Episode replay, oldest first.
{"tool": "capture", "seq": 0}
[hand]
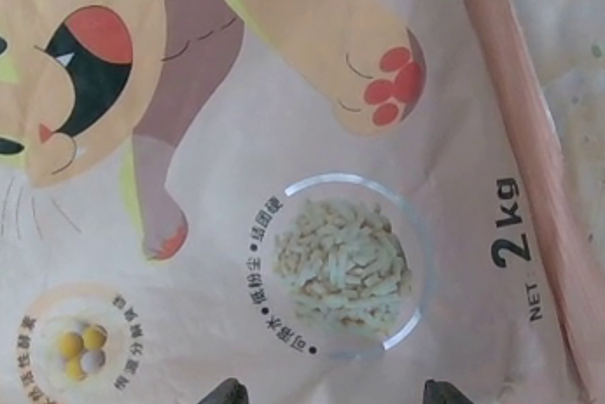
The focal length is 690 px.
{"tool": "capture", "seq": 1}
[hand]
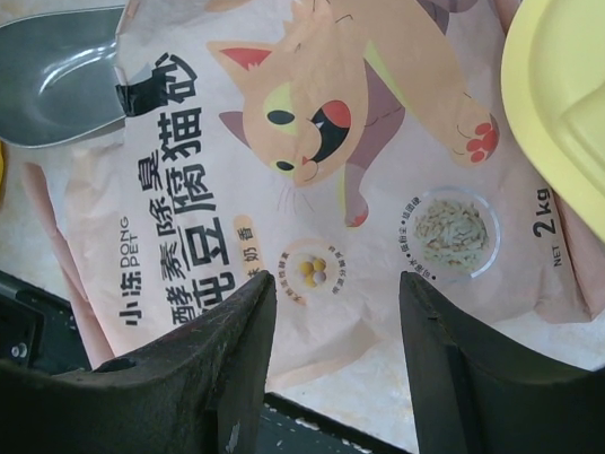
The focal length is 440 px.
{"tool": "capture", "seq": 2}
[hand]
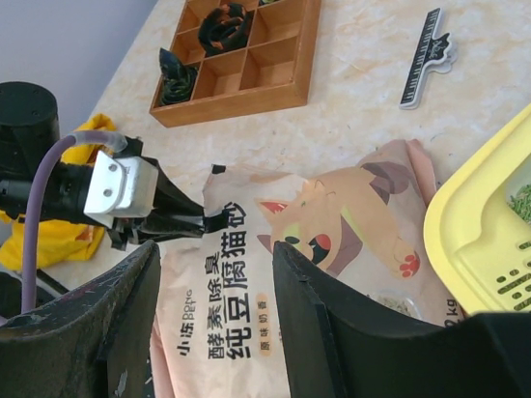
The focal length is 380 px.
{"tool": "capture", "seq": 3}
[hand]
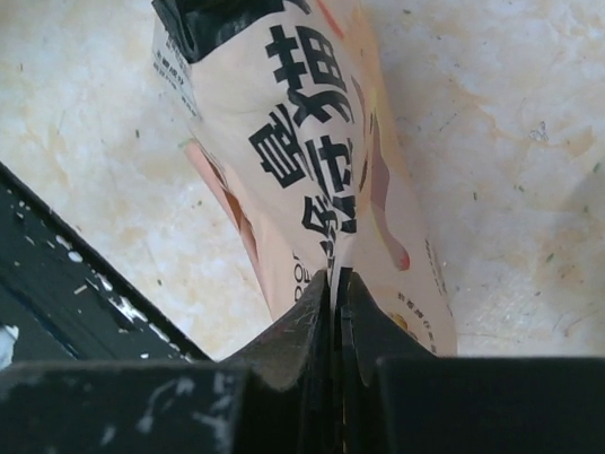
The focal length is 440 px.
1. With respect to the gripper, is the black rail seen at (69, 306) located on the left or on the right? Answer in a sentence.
For alignment with the black rail seen at (69, 306), the direction of travel is left.
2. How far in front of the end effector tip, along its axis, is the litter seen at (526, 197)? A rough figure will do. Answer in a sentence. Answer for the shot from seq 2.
Looking down the gripper's axis, the fingertips are behind the litter seen at (526, 197) by 5 inches.
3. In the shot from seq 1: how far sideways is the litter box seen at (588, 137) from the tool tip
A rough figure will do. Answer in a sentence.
The left/right gap between the gripper fingers and the litter box seen at (588, 137) measures 4 inches to the right.
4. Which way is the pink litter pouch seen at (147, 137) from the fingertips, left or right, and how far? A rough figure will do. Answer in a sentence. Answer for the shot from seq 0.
With respect to the gripper tips, the lateral displacement of the pink litter pouch seen at (147, 137) is 2 inches to the left.
